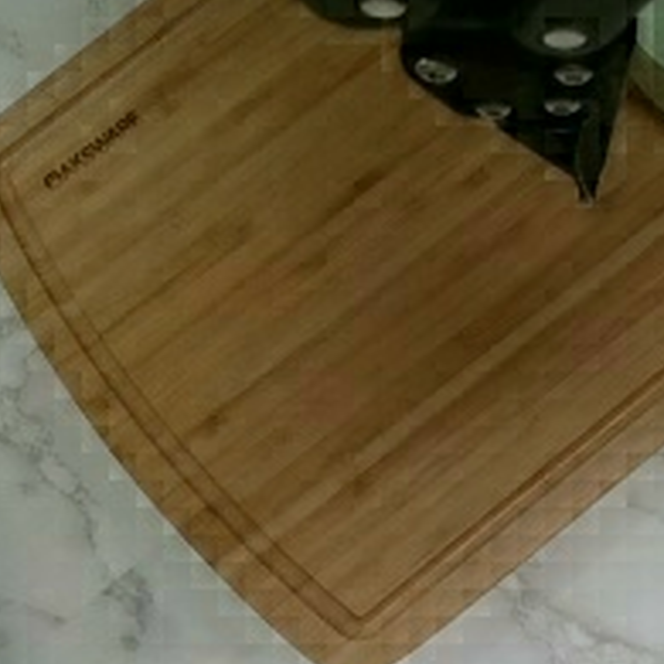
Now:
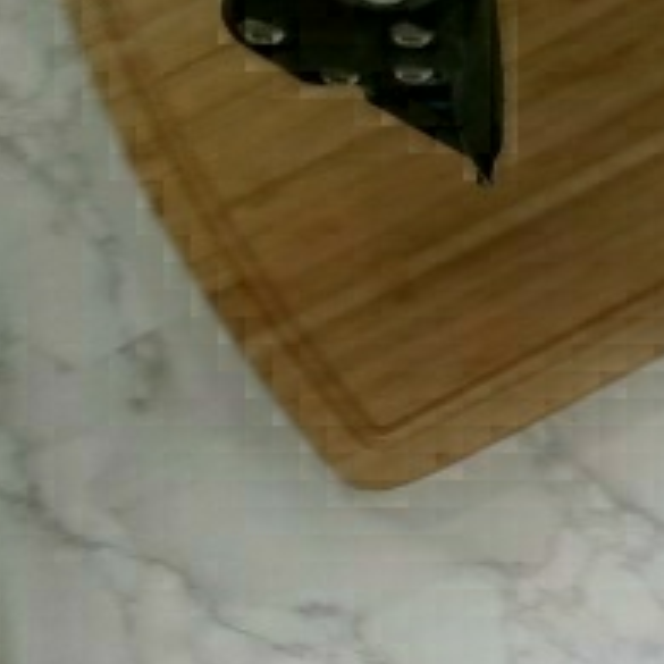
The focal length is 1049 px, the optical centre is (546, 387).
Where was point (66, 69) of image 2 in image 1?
[14, 339]
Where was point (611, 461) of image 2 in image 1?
[583, 598]
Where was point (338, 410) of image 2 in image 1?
[320, 607]
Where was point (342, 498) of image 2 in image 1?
out of view
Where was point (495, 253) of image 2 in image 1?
[436, 430]
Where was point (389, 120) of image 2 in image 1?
[316, 329]
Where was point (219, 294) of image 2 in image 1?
[188, 522]
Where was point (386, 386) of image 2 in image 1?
[360, 575]
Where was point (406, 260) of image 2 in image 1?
[356, 454]
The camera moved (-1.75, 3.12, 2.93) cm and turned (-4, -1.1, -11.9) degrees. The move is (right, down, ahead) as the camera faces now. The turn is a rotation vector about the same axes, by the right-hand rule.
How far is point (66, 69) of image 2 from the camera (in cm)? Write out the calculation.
Same point in image 1: (14, 339)
Lens distortion: small
Corrected for the turn = (14, 339) rotated by (4, 1.1, 11.9) degrees = (63, 160)
Parallax in y = 160 − 69 = 91 px
Pixels from centre = 160 − 387 = -227 px
Depth = (focal length × move down − pixels from centre × move ahead) ÷ parallax = (1049 × 3.12 − (-227) × 2.93) ÷ 91 = (3272.88 − (-665.11)) ÷ 91 = 3937.99 ÷ 91 = 43.3 cm
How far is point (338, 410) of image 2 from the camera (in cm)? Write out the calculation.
Same point in image 1: (320, 607)
Lens distortion: small
Corrected for the turn = (320, 607) rotated by (4, 1.1, 11.9) degrees = (311, 483)
Parallax in y = 483 − 410 = 73 px
Pixels from centre = 483 − 387 = 96 px
Depth = (focal length × move down − pixels from centre × move ahead) ÷ parallax = (1049 × 3.12 − 96 × 2.93) ÷ 73 = (3272.88 − 281.28) ÷ 73 = 2991.6 ÷ 73 = 41.0 cm
